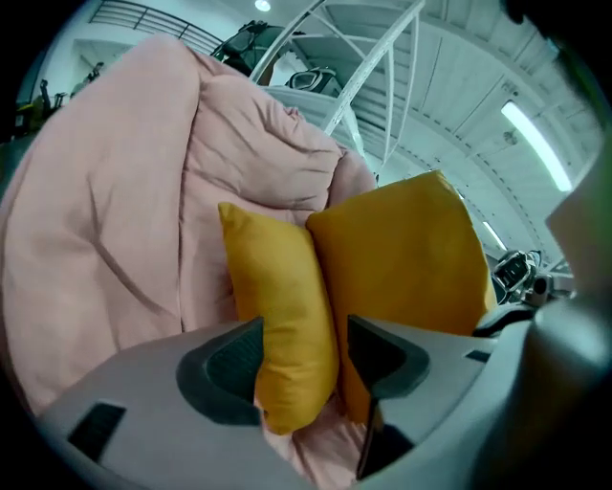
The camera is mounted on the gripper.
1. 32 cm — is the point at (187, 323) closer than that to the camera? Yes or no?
Yes.
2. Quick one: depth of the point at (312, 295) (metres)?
About 0.198 m.
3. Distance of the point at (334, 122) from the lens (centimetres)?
About 41.3 cm.
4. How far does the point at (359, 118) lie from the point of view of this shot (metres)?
About 1.066 m.
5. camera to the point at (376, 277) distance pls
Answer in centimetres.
About 22.6 cm.
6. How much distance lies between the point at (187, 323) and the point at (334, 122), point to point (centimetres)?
About 66.8 cm.
